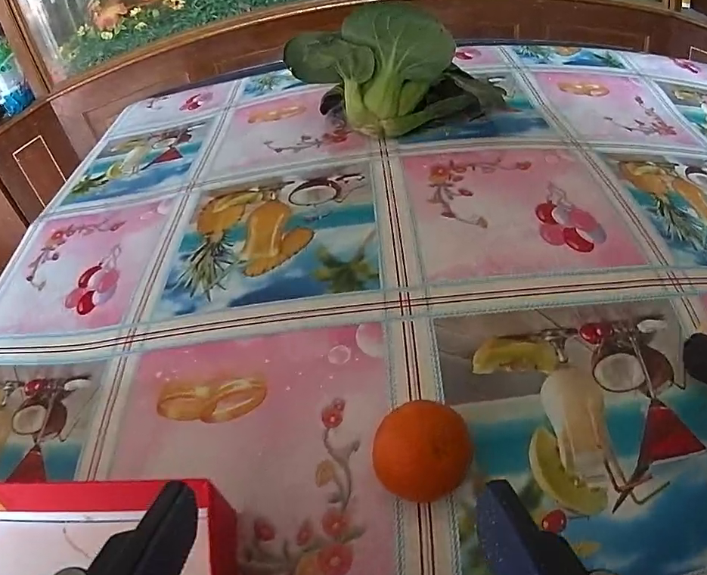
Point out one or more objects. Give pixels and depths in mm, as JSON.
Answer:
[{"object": "red box", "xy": [36, 551], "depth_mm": 136}, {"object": "orange", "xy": [421, 451], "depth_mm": 134}]

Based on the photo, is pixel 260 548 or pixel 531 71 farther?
pixel 531 71

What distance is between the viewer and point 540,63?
1.346ft

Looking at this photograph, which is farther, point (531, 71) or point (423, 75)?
point (531, 71)

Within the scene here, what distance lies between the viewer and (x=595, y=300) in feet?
0.65

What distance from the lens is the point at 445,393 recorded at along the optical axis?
17.7cm

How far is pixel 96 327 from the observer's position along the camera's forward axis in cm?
23.7

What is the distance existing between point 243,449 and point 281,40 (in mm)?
1104

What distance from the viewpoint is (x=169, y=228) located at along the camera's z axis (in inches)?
11.55

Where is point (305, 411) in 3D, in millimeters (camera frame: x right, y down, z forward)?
(-19, 49, 180)

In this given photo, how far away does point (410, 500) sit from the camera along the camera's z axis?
139 millimetres

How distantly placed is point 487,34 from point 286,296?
1114 mm

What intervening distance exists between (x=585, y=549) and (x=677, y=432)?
0.213 feet

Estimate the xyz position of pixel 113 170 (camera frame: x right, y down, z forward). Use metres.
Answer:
(-0.215, -0.115, 0.378)

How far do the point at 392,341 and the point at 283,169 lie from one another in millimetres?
178

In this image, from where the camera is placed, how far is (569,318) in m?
0.19

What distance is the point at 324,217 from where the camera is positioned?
27.2cm

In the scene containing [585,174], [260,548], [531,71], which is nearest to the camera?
[260,548]
